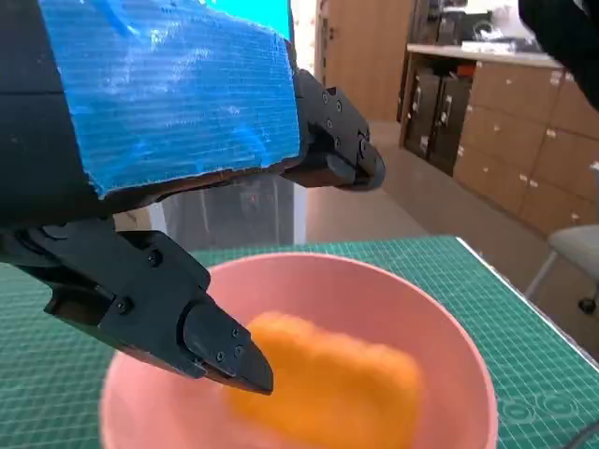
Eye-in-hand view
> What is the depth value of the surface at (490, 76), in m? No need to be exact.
Approximately 2.23 metres.
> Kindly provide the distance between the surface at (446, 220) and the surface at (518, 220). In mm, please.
They're about 398 millimetres apart.
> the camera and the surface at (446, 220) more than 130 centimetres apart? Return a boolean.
True
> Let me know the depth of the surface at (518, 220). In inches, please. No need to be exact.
I'd estimate 82 inches.
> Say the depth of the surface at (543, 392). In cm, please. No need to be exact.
It's 29 centimetres away.
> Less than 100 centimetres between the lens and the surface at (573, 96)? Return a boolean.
False
